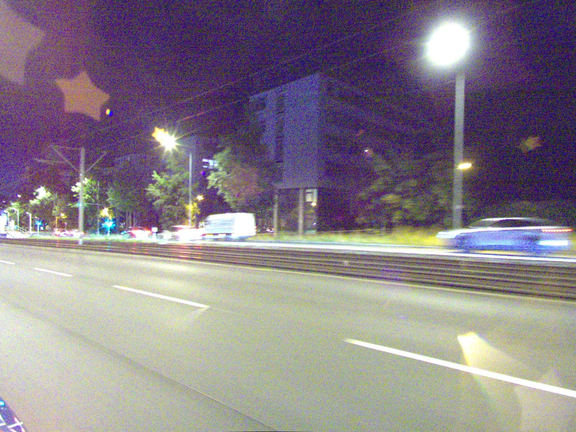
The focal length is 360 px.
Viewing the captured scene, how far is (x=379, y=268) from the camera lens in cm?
1009

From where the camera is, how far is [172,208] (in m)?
46.6

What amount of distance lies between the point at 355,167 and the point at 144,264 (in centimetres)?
4272

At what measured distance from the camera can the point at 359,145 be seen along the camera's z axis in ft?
170

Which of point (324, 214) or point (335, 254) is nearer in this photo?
point (335, 254)

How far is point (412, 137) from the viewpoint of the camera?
206 feet

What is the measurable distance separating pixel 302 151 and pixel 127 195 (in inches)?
1178

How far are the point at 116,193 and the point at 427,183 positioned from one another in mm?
45921

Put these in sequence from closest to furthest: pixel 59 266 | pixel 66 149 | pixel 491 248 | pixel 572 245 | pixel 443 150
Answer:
pixel 59 266
pixel 572 245
pixel 491 248
pixel 66 149
pixel 443 150

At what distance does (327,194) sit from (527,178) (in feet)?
73.4

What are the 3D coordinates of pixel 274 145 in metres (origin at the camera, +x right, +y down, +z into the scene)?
(-1.94, -9.78, 51.06)

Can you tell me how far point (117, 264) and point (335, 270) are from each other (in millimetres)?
7556

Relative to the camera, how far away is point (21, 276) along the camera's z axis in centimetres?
979

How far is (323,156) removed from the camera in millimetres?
46286

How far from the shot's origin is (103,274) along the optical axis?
986 centimetres

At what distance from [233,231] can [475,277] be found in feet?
86.6

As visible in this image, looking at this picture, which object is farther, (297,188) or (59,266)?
(297,188)

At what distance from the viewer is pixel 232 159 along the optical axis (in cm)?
3579

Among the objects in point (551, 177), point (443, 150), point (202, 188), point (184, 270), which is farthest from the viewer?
point (202, 188)

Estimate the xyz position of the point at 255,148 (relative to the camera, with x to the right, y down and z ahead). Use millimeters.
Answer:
(-3326, -6663, 36253)

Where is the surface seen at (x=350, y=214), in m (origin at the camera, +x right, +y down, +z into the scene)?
(8.78, -0.22, 51.20)

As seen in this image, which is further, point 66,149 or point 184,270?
point 66,149

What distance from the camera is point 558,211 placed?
3118 cm
